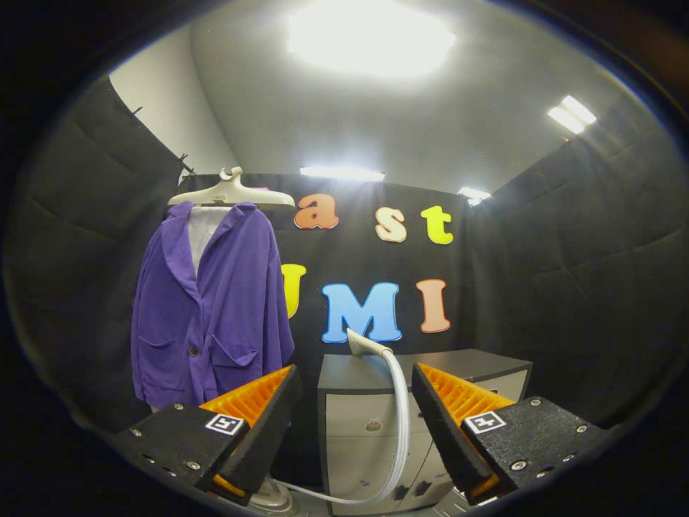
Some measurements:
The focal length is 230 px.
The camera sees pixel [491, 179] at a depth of 2.53 m.
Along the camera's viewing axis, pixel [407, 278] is 1.09 m out.
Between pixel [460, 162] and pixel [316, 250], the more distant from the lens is pixel [460, 162].
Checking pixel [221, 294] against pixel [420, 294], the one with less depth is pixel [221, 294].
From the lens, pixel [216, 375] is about 0.37 m away.
